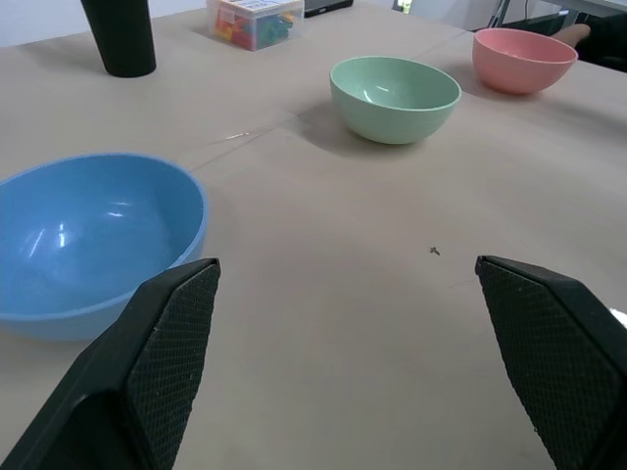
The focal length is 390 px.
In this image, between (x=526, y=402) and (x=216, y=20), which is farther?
(x=216, y=20)

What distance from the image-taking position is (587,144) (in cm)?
43.6

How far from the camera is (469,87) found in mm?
532

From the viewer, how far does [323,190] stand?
343mm

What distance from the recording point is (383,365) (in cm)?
21.9

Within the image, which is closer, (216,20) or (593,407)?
(593,407)

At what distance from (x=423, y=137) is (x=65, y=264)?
1.073 feet

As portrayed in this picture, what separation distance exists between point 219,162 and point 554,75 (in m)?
0.432

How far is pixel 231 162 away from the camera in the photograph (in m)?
0.367

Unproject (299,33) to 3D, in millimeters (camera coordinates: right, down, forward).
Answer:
(-25, -344, 646)

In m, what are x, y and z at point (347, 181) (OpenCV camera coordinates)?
(0.030, -0.051, 0.355)

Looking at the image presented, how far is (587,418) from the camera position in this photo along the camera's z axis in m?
0.063

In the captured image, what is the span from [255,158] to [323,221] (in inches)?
4.33

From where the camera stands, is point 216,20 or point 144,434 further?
point 216,20

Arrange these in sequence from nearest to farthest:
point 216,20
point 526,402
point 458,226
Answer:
point 526,402 → point 458,226 → point 216,20

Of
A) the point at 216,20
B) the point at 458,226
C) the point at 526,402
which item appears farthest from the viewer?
the point at 216,20

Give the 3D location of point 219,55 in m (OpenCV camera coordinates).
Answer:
(-0.138, -0.269, 0.564)

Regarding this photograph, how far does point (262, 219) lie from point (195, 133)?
0.515 feet

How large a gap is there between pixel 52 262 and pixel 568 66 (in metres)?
0.584

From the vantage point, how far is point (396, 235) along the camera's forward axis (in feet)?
1.006

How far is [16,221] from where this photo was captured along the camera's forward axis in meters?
0.249

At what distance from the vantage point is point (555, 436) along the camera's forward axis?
0.233 ft

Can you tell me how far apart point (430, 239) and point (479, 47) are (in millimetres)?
348
